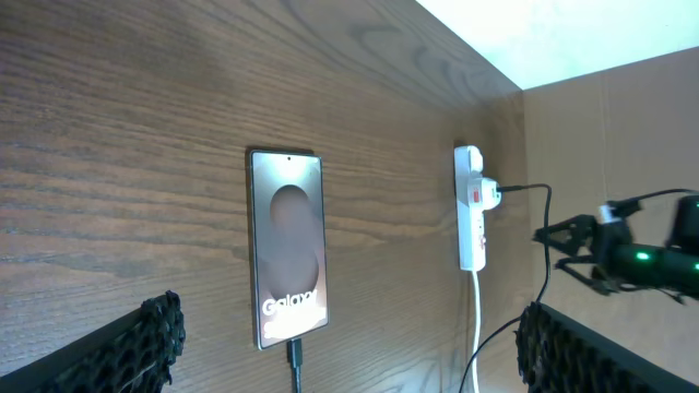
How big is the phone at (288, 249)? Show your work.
Physical span: about 16.0 cm
Opposite edges: (284, 153), (292, 337)
Apparent span = sqrt((292 - 284)^2 + (337 - 153)^2) = 184 px
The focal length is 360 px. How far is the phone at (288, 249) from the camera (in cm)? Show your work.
Depth = focal length * physical span / apparent span = 360 * 16.0 / 184 = 31.3 cm
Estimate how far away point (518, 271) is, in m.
0.81
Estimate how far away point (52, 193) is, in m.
0.20
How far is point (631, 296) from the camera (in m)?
0.77
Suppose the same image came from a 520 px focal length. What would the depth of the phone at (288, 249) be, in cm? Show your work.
Depth = focal length * physical span / apparent span = 520 * 16.0 / 184 = 45.2 cm
